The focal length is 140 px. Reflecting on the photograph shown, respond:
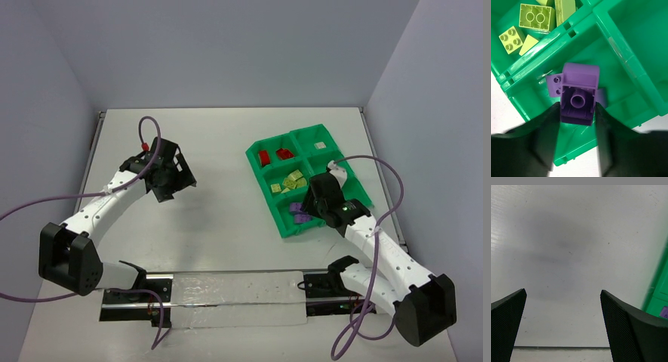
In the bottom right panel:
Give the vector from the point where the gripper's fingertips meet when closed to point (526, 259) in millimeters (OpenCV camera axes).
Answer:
(-71, -42, 85)

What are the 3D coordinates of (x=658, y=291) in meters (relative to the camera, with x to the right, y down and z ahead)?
(0.183, 0.043, 0.349)

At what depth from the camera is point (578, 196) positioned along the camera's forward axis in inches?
8.68

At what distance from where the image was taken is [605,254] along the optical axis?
286 millimetres

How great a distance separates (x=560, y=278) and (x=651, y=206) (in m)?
0.218

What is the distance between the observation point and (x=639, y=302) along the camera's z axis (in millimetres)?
393

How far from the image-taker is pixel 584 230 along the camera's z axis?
0.249 metres

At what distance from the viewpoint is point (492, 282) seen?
0.752 ft

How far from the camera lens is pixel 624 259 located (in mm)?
310

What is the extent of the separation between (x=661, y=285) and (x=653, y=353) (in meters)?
0.319

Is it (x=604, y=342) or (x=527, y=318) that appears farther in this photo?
(x=604, y=342)

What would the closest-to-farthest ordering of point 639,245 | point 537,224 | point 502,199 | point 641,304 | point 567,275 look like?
1. point 502,199
2. point 537,224
3. point 567,275
4. point 639,245
5. point 641,304

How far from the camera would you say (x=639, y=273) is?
345 millimetres

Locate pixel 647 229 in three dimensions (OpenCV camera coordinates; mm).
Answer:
(135, -87, 297)

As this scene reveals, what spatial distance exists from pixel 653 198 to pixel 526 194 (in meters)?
0.223

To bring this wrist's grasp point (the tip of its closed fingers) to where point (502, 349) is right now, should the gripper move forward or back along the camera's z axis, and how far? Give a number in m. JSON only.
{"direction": "back", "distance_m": 0.054}

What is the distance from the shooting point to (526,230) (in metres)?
0.214

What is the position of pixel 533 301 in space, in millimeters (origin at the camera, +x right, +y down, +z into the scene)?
(-89, 53, 274)

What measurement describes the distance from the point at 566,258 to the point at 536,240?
0.200 feet

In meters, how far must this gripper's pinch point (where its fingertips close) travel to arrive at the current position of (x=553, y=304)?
0.159

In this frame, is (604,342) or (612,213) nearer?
(612,213)

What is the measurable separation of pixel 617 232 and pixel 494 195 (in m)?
0.208

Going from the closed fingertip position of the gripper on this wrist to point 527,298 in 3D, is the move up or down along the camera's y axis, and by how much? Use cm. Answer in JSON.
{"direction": "down", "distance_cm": 2.8}

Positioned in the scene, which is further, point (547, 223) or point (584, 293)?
point (584, 293)

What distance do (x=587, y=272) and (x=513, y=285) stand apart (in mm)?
141

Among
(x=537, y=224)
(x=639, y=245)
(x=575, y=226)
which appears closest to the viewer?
(x=537, y=224)

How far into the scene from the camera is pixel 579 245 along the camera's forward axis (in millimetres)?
258
